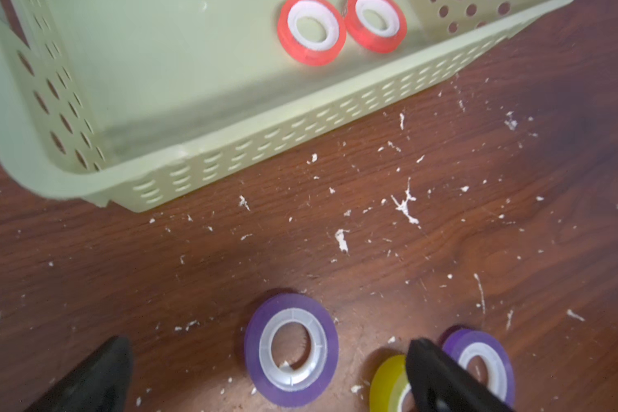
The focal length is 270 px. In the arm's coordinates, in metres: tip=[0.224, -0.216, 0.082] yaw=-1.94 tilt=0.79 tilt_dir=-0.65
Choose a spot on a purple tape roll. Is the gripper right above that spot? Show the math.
Purple tape roll: at (290, 387)
Going straight down, the gripper lands at: (239, 316)
Error right in the image ≈ 0.028 m
Error up in the image ≈ -0.034 m
Image right, in the arm's axes = (cos(yaw), sin(yaw)) = (cos(-1.94), sin(-1.94)) = (-0.361, -0.933)
Image up, in the arm's axes = (-sin(yaw), cos(yaw)) = (0.933, -0.361)
Move = error right · image right + error up · image up = 0.028 · (-0.361, -0.933) + (-0.034) · (0.933, -0.361) = (-0.042, -0.014) m
New position = tip + move = (0.224, -0.216) + (-0.042, -0.014) = (0.182, -0.230) m
Distance to move = √((-0.042)² + (-0.014)²) = 0.044 m
Lined up (within 0.02 m)? 0.044 ≥ 0.02, so no
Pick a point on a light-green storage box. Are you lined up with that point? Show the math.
Light-green storage box: at (154, 91)
Going straight down, the gripper lands at: (239, 316)
Error right in the image ≈ -0.059 m
Error up in the image ≈ 0.124 m
Image right, in the arm's axes = (cos(yaw), sin(yaw)) = (cos(-1.94), sin(-1.94)) = (-0.361, -0.933)
Image up, in the arm's axes = (-sin(yaw), cos(yaw)) = (0.933, -0.361)
Move = error right · image right + error up · image up = -0.059 · (-0.361, -0.933) + 0.124 · (0.933, -0.361) = (0.137, 0.010) m
New position = tip + move = (0.224, -0.216) + (0.137, 0.010) = (0.361, -0.206) m
Distance to move = √(0.137² + 0.010²) = 0.137 m
Lined up (within 0.02 m)? 0.137 ≥ 0.02, so no
